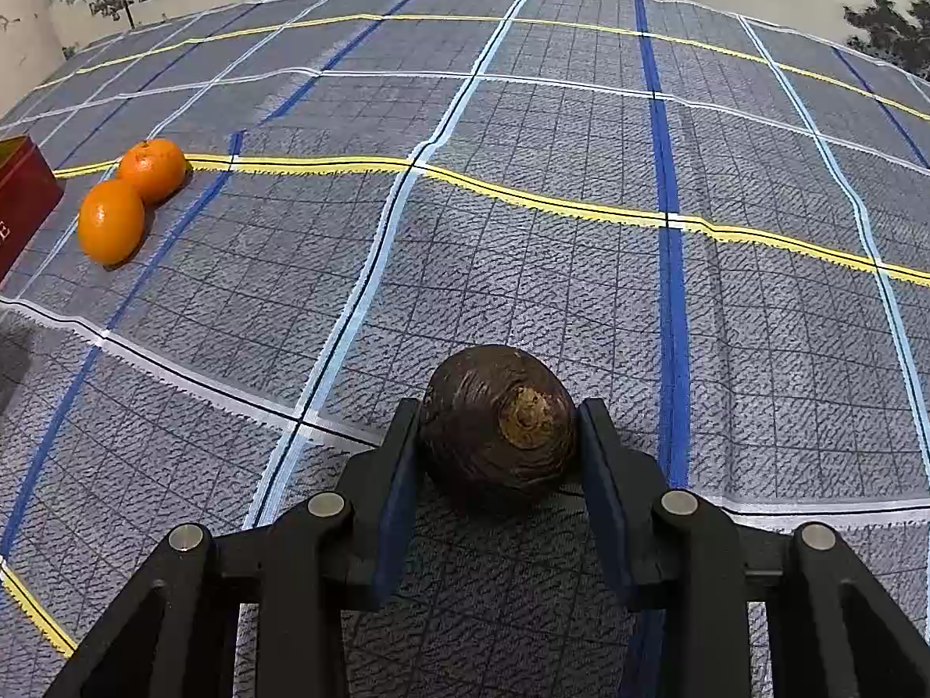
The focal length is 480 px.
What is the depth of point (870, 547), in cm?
9.1
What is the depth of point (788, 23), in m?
0.558
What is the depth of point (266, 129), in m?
0.229
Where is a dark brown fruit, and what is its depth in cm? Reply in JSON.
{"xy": [498, 430], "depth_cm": 9.8}
